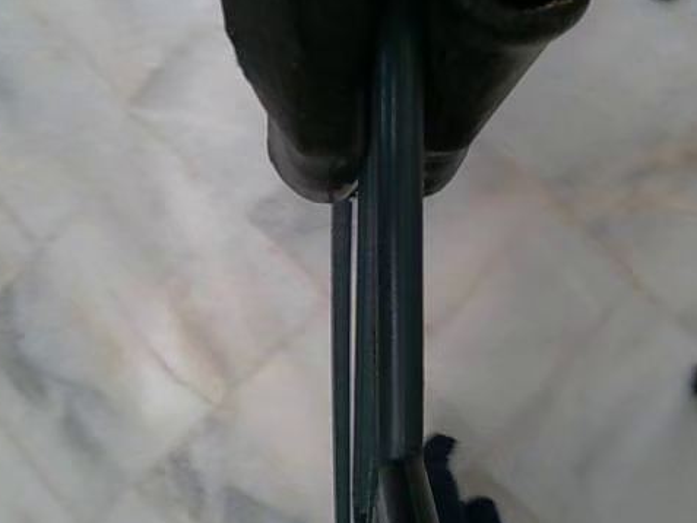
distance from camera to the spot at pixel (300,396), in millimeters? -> ~701 millimeters.
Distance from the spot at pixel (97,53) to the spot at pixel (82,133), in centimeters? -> ~8.9 centimeters.
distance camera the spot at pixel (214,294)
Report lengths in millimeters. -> ~679 millimeters.
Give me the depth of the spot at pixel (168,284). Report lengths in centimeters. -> ~67.8 centimeters.
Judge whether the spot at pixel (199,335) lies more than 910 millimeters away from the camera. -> No.
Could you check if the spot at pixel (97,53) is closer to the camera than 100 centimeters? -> Yes.
